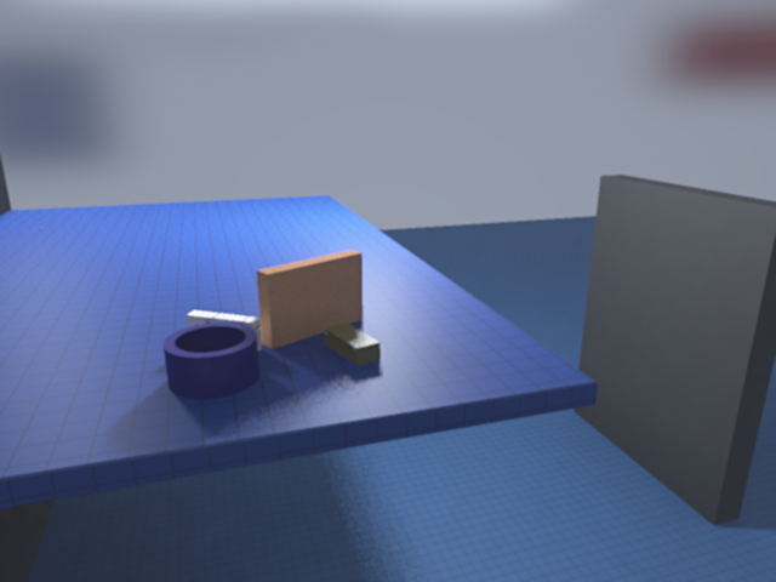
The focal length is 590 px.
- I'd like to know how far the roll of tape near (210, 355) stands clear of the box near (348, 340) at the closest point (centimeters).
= 9.8
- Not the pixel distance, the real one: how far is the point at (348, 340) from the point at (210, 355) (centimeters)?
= 17.0
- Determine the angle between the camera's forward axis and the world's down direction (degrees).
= 72
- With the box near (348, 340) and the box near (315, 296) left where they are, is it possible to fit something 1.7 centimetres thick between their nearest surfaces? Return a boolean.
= True
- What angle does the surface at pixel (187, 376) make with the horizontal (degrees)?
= 90
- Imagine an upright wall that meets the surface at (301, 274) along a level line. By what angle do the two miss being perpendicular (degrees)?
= 89
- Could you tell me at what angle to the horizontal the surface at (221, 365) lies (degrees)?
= 90
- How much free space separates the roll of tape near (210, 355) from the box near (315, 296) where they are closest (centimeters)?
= 4.5
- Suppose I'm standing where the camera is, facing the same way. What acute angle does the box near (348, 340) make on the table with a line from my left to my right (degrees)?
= 56
